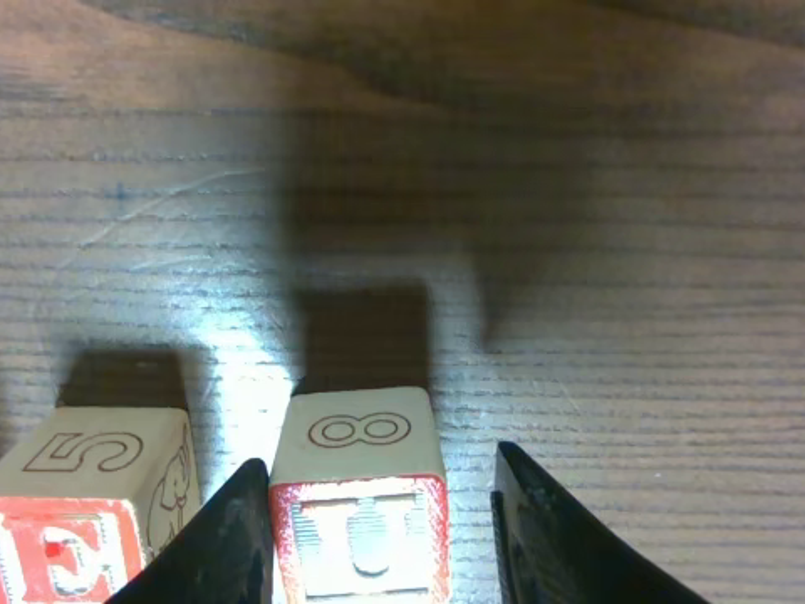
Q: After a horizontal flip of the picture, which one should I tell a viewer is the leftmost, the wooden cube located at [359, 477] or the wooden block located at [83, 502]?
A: the wooden cube
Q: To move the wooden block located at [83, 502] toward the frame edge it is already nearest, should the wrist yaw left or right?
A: right
